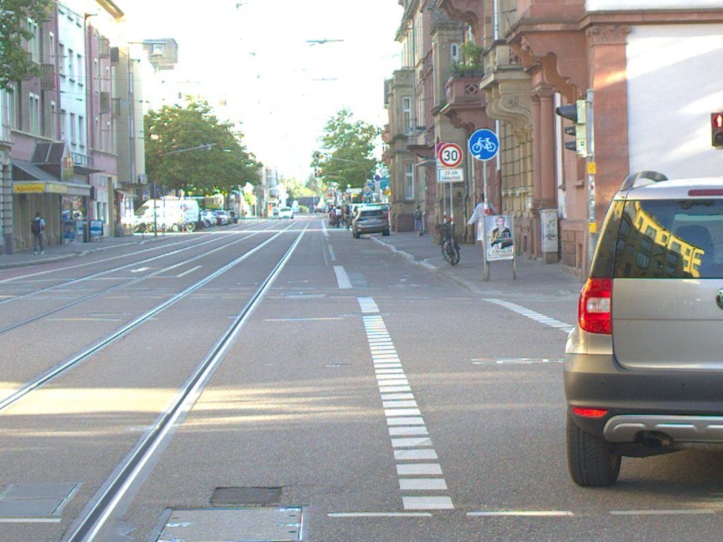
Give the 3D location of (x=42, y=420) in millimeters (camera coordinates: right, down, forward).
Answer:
(-2326, 1085, 16976)

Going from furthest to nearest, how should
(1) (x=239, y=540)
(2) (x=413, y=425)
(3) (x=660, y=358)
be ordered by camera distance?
(2) (x=413, y=425) > (3) (x=660, y=358) > (1) (x=239, y=540)

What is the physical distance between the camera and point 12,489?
498 inches

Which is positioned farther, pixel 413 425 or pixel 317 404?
pixel 317 404

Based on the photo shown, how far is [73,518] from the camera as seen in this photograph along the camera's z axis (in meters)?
11.4

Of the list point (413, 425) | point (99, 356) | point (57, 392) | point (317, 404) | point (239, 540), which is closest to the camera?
point (239, 540)

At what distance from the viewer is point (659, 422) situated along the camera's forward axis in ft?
37.6

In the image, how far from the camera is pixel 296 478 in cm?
1296

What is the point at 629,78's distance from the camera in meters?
41.9

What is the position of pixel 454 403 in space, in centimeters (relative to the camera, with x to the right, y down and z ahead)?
(70, 99, 1731)

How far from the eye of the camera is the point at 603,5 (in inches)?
1713

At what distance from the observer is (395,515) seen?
11.4 m

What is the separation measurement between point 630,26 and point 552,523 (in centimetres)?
3134

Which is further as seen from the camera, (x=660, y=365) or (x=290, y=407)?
(x=290, y=407)

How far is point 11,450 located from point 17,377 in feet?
22.0

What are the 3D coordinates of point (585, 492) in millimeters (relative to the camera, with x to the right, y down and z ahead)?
(1170, 1152, 12133)

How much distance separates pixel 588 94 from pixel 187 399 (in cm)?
2817

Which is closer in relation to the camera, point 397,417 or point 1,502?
point 1,502

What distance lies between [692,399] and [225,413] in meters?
6.45

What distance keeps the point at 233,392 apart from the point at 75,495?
273 inches

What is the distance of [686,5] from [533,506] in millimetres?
31150

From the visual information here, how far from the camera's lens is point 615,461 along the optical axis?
1190 cm

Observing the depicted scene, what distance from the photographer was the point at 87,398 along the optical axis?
1888cm
